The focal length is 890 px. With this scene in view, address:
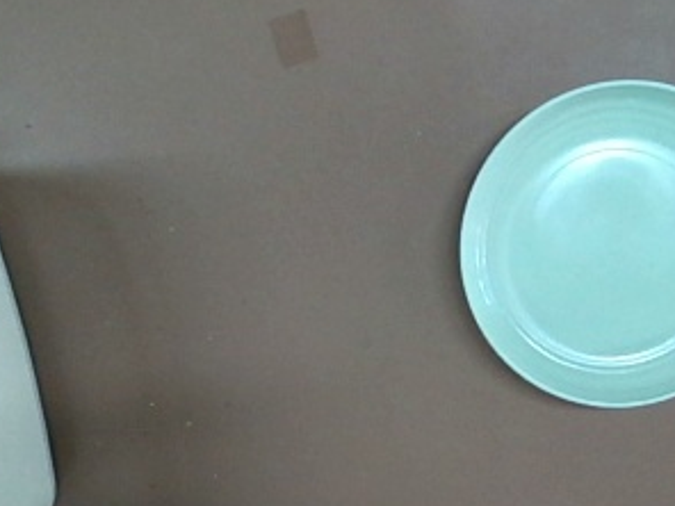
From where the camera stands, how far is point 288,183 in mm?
574

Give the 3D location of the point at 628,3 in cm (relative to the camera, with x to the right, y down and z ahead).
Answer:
(17.7, -15.0, 54.6)

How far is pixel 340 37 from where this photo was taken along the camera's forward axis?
56.5 cm

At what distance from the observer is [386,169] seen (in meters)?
0.567

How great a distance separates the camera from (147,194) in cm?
58.4

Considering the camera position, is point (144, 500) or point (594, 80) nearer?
point (594, 80)

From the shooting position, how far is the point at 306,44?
0.567 metres

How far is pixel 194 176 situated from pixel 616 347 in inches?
11.39

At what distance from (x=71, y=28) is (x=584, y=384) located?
390 millimetres

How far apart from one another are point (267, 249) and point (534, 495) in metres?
0.240

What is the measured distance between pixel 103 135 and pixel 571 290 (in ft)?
1.019

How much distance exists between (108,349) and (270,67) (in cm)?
21.0

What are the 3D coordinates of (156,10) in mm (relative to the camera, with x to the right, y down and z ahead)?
(-110, -146, 576)

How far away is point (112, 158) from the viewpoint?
0.584 metres

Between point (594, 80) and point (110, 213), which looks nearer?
point (594, 80)

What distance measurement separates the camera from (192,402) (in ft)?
1.933

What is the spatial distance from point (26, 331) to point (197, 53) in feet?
0.695

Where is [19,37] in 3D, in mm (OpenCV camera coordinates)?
(-195, -131, 585)

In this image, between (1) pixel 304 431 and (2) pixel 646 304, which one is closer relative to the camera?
(2) pixel 646 304

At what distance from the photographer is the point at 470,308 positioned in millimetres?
567

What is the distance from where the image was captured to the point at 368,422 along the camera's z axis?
1.897 ft
